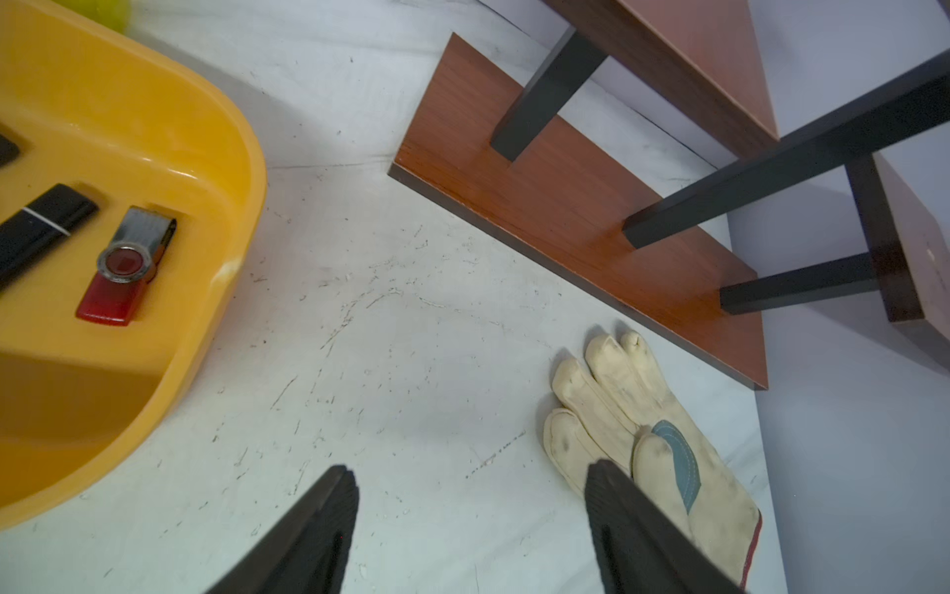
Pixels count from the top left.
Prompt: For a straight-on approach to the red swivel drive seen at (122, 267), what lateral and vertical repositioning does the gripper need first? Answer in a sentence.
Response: Move the gripper 6.5 inches to the left and 1.1 inches up.

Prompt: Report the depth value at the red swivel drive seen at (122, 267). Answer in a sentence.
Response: That's 6.2 inches.

